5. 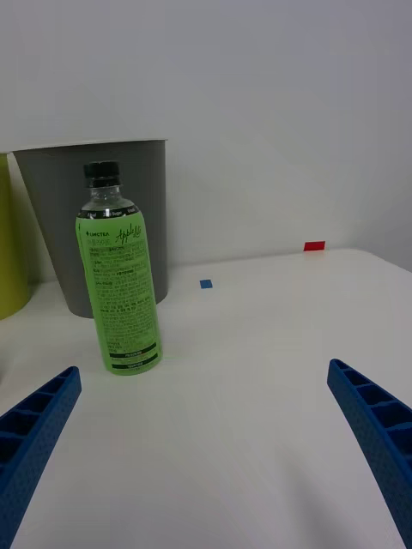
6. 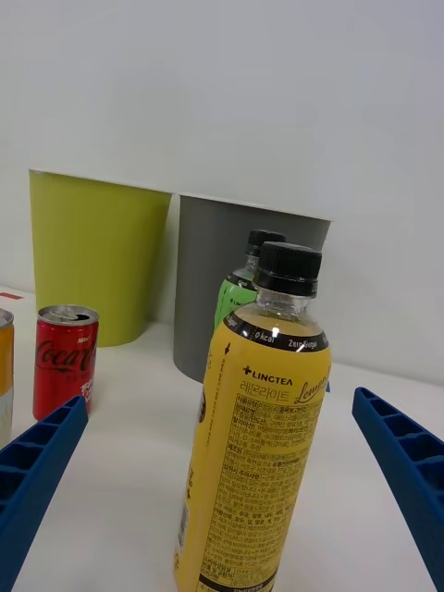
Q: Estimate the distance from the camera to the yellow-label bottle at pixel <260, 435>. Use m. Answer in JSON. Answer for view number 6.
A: {"estimate_m": 0.168}
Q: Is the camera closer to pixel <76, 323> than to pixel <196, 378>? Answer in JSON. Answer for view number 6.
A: {"estimate": true}
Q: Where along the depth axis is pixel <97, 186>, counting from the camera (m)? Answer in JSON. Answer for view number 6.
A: {"estimate_m": 0.430}
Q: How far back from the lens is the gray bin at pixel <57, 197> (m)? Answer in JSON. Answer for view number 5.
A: {"estimate_m": 0.397}
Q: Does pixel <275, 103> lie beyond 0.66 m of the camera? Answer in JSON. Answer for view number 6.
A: {"estimate": false}
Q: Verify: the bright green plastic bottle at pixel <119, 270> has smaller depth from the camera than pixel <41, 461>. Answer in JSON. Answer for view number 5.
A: {"estimate": false}
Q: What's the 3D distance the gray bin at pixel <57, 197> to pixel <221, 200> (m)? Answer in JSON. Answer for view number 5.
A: {"estimate_m": 0.305}
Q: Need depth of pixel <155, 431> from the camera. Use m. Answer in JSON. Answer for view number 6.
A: {"estimate_m": 0.354}
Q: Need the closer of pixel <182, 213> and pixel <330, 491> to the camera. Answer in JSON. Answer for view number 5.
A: {"estimate": "pixel <330, 491>"}
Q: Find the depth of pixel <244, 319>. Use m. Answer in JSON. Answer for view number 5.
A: {"estimate_m": 0.441}
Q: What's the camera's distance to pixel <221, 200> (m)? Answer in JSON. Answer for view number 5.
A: {"estimate_m": 0.617}
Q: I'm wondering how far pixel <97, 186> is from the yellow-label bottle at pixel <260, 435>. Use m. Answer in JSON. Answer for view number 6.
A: {"estimate_m": 0.366}
